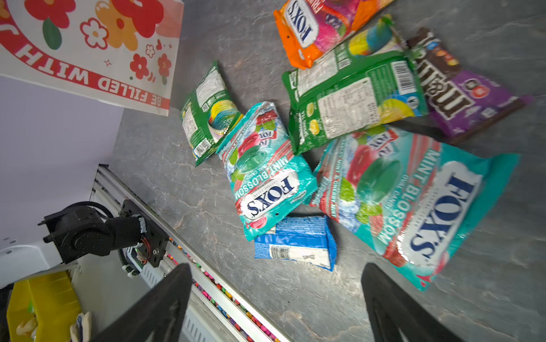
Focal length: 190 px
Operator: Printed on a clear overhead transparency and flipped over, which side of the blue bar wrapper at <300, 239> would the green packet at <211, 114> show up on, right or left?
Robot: Right
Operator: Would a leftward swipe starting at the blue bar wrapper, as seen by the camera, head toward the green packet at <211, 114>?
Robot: Yes
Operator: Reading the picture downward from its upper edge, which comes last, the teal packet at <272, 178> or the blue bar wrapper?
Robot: The blue bar wrapper
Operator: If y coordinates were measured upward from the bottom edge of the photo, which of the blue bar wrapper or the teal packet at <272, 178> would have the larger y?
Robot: The teal packet
